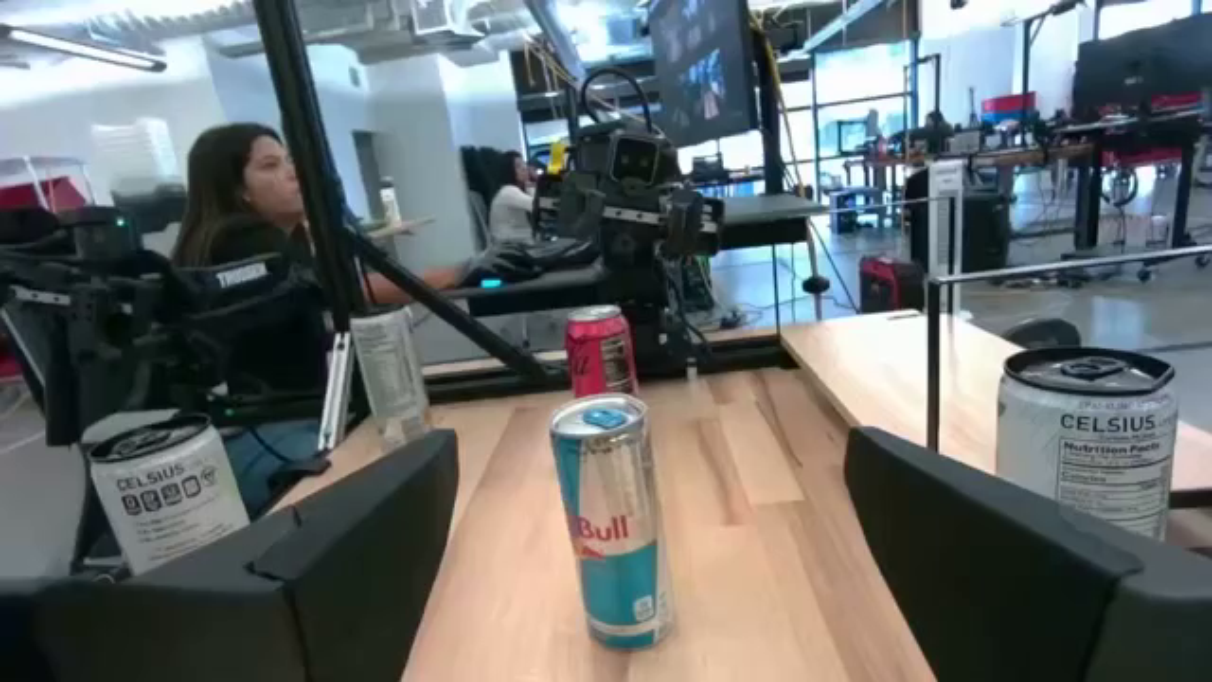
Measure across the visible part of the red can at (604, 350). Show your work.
Actual span ~ 6.1 cm
Edges: (569, 355), (631, 348)
Span in the image = sqrt((631 - 569)**2 + (355 - 348)**2) = 62 px
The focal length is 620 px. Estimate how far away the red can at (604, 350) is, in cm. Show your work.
Depth = focal length * actual span / span in the image = 620 * 6.1 / 62 = 61.0 cm
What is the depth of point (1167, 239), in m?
3.93
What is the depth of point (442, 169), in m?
4.97
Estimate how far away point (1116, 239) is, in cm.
418.9
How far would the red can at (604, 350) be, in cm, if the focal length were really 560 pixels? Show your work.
Depth = focal length * actual span / span in the image = 560 * 6.1 / 62 = 55.1 cm
